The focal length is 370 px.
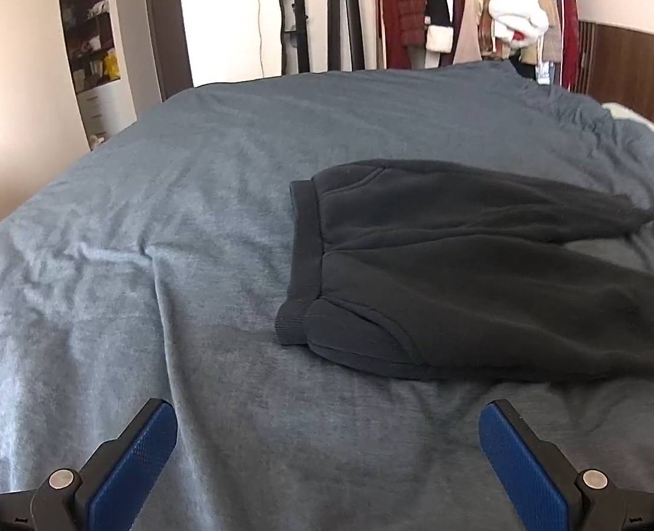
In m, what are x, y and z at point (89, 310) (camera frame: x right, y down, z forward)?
(-0.242, 0.041, 0.316)

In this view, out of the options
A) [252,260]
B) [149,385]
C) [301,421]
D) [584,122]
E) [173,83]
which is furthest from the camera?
[173,83]

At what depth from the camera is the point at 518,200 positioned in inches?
16.42

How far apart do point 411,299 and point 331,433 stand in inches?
4.10

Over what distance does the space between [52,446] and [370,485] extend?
0.207 m

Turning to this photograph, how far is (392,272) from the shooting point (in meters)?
0.293

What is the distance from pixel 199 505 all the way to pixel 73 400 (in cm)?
14.8

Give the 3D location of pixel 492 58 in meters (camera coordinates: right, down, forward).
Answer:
(0.720, -0.933, 1.322)

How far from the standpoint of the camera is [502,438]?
86 mm

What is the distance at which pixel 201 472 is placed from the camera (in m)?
0.156

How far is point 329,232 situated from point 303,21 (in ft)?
5.647

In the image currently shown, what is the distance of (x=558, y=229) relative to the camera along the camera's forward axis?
1.187 ft

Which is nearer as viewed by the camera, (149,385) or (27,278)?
(149,385)

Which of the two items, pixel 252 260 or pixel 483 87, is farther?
pixel 483 87

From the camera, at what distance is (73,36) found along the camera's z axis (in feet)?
8.252

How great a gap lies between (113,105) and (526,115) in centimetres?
339.3

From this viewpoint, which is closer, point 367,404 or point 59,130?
point 367,404

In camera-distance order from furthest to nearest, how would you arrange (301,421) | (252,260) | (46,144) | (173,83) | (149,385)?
(173,83), (46,144), (252,260), (149,385), (301,421)

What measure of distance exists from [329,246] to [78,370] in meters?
0.251

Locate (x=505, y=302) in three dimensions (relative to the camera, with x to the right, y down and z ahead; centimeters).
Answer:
(13.8, 2.7, 26.0)

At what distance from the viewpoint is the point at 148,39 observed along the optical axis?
2.723m

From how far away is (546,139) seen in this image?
2.255 ft

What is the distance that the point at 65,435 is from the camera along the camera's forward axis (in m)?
0.185
